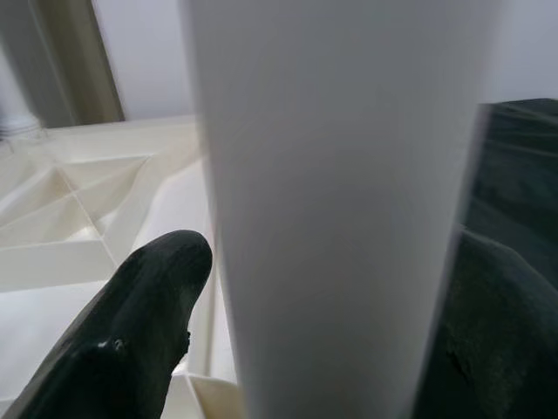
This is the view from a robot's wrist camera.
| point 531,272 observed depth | 0.086 m |
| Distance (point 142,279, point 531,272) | 0.090 m |
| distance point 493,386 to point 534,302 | 0.018 m |
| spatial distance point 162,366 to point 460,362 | 0.062 m |
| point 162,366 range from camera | 0.068 m |
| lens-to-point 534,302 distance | 0.062 m |
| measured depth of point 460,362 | 0.075 m |
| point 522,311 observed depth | 0.062 m |
